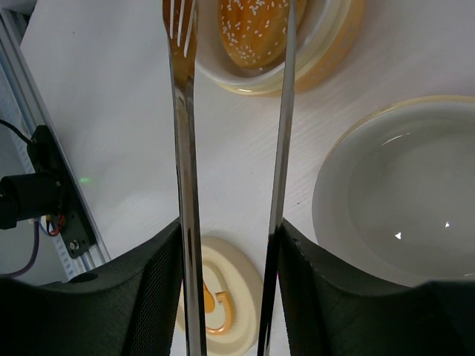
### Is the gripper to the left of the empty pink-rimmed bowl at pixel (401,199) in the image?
yes

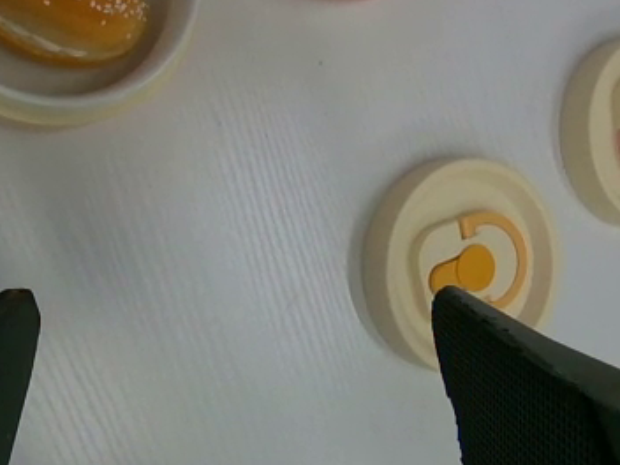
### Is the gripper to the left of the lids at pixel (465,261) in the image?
yes

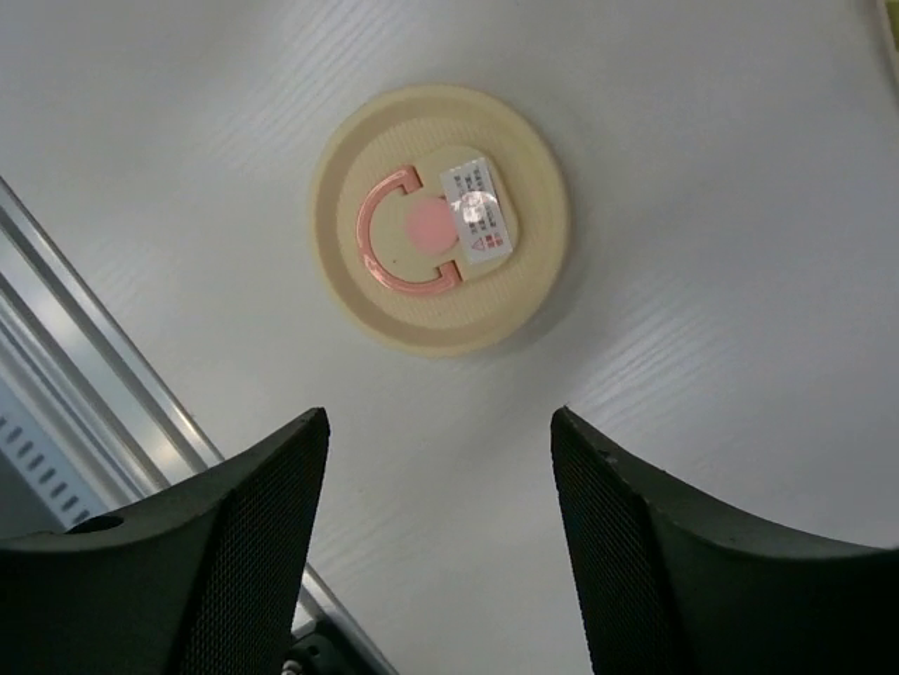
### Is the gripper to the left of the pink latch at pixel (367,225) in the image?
no

